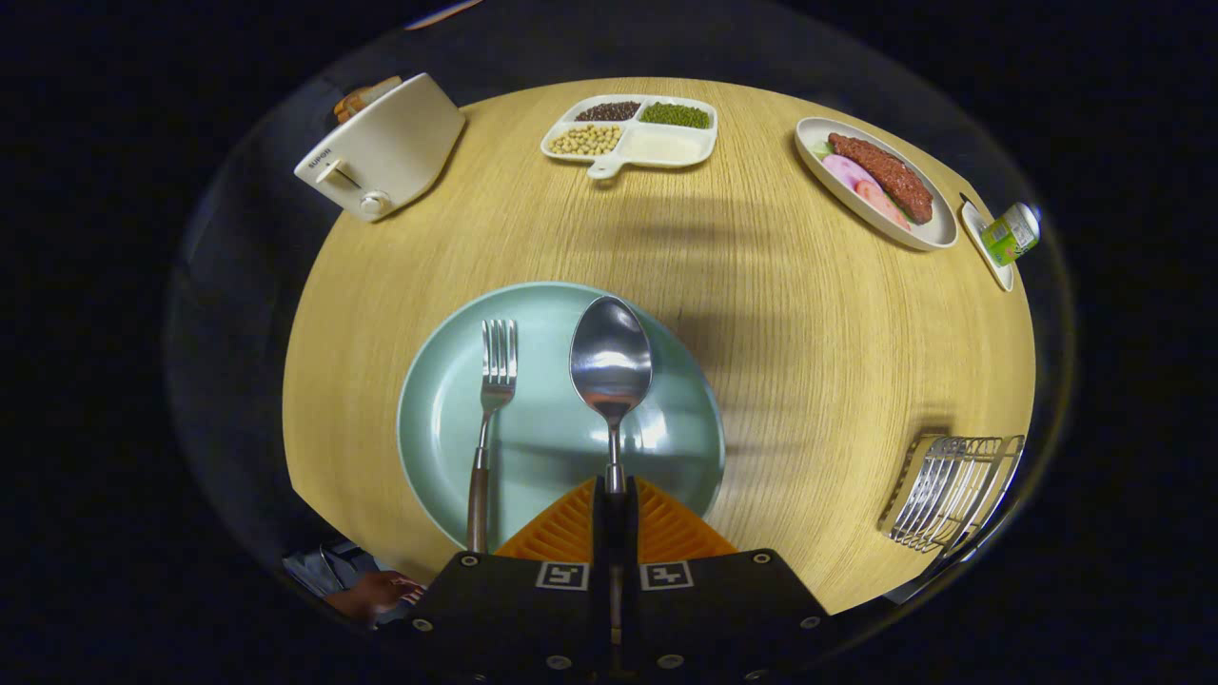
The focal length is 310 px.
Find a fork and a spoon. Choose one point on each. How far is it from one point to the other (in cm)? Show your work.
Fork: pixel (489, 409), depth ≈ 18.3 cm
Spoon: pixel (611, 366), depth ≈ 15.2 cm
Difference in the image plane ≈ 8.4 cm
Depth difference = 18.3 - 15.2 = 3.1 cm
Distance = √(difference in the image plane² + depth difference²) = √(8.4² + 3.1²) = 9.0 cm
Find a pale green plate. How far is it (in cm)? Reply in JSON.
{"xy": [437, 419], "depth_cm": 18.7}
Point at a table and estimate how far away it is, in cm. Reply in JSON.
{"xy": [809, 362], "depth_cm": 17.6}
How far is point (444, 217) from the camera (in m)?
0.248
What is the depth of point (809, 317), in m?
0.182
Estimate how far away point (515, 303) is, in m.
0.182
